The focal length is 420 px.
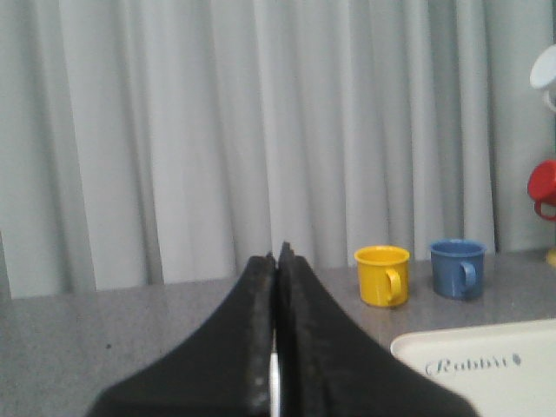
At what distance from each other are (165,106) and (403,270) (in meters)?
0.46

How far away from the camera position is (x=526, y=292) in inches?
24.04

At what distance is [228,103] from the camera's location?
0.75 metres

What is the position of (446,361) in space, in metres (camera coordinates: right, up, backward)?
(0.178, -0.182, -0.454)

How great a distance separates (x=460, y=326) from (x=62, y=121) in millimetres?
696

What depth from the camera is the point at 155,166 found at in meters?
0.74

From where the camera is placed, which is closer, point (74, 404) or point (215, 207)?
point (74, 404)

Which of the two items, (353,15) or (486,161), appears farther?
(486,161)

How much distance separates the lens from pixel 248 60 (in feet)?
2.39

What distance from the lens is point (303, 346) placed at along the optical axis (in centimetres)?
7.7

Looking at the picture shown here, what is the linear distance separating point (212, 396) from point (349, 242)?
2.429ft

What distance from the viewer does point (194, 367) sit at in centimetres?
6.6

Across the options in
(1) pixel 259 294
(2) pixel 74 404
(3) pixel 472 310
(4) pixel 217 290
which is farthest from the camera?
(4) pixel 217 290

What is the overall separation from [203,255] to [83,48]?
0.40 metres

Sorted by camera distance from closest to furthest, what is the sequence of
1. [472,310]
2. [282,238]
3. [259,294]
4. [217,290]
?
[259,294], [472,310], [217,290], [282,238]

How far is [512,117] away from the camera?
764 mm

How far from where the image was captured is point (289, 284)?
10.2 cm

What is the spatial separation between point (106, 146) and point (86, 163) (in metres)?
0.04

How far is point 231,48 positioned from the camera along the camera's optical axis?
73.0cm

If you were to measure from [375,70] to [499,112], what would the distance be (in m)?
0.24

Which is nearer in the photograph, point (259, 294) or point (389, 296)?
point (259, 294)

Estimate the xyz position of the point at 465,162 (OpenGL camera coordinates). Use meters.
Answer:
(0.334, 0.049, -0.768)

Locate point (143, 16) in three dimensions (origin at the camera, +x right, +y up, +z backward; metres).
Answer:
(-0.221, 0.282, -0.702)
